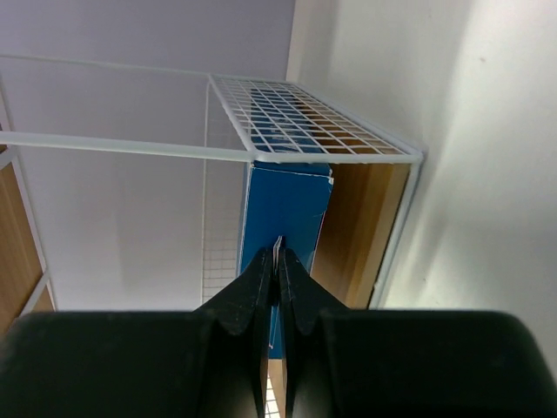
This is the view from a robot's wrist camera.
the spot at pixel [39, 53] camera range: 28.3 cm.
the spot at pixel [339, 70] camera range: 23.6 cm.
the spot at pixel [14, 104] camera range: 29.4 cm.
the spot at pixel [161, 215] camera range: 37.3 cm.
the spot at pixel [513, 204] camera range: 11.5 cm.
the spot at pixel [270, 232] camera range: 14.4 cm.
